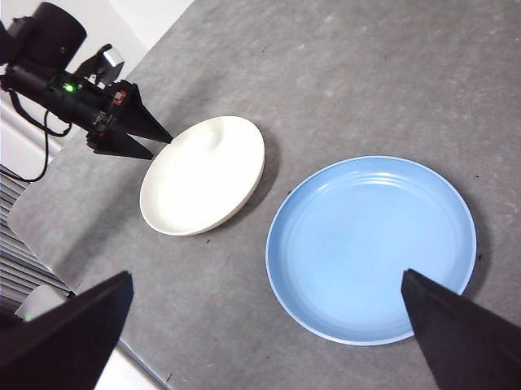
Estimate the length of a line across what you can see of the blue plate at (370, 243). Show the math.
True size: about 19.7 cm
Edges: (290, 314), (448, 182)
Size in the image = sqrt((448 - 290)^2 + (314 - 182)^2) = 206 px
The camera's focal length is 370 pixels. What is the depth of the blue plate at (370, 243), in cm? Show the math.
Distance = focal length * true size / size in the image = 370 * 19.7 / 206 = 35.4 cm
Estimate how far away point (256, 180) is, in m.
0.461
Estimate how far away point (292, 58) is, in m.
0.606
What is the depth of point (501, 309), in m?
0.303
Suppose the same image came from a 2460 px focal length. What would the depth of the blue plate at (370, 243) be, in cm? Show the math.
Distance = focal length * true size / size in the image = 2460 * 19.7 / 206 = 235.3 cm
